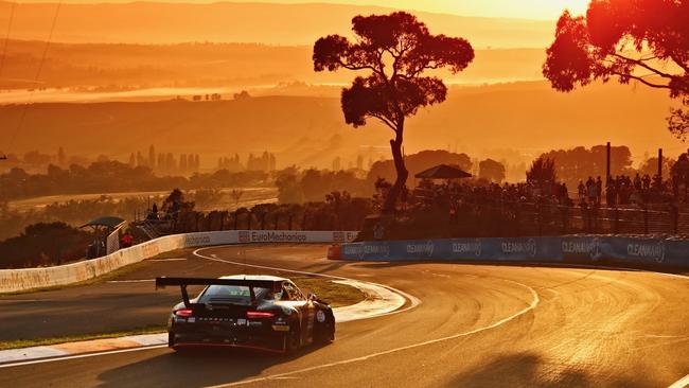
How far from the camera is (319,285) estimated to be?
132ft

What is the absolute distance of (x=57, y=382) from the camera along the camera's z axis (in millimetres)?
15562

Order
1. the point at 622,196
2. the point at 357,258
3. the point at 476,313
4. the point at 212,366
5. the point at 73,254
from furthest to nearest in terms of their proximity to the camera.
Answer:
the point at 73,254 > the point at 357,258 > the point at 622,196 > the point at 476,313 > the point at 212,366

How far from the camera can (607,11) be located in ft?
189

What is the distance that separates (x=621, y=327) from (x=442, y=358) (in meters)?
6.45

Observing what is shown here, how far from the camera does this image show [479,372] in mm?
17172

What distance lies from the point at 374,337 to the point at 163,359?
557 centimetres

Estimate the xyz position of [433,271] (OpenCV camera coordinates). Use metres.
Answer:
(3.80, 3.34, 47.81)

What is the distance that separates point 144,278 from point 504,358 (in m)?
31.8

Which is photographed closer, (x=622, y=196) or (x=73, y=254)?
(x=622, y=196)

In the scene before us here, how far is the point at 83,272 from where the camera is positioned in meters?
46.5

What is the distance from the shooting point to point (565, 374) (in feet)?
56.0

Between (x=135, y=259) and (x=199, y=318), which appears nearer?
(x=199, y=318)

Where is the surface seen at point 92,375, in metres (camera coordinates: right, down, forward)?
(-3.66, 2.64, 16.20)

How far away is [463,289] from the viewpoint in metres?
37.0

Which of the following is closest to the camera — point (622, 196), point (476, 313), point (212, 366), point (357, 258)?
point (212, 366)

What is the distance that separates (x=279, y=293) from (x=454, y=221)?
46.7 meters

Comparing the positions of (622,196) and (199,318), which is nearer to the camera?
(199,318)

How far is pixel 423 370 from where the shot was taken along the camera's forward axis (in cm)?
1731

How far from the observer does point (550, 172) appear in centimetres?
7788

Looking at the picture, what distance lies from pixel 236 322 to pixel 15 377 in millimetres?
3681

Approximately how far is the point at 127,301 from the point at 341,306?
611cm

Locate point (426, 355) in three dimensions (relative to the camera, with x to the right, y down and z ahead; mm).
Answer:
(1413, 2781, 19172)
